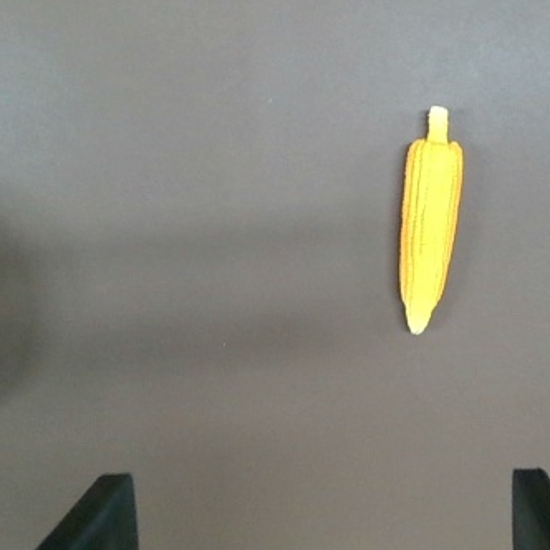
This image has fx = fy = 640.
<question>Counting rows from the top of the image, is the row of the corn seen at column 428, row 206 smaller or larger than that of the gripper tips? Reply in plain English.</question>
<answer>The row number is smaller for the corn seen at column 428, row 206.</answer>
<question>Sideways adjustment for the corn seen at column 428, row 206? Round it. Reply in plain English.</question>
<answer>For the fingers to line up with the corn seen at column 428, row 206, the hand should shift 0.07 m to the right.</answer>
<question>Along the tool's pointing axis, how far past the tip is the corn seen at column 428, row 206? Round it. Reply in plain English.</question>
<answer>Along the tool axis, the corn seen at column 428, row 206 sits beyond the tool tip by 0.42 m.</answer>
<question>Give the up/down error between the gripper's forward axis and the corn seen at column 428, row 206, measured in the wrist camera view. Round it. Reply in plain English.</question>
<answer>In the gripper frame, the vertical correction needed to align with the corn seen at column 428, row 206 is 0.05 m up.</answer>
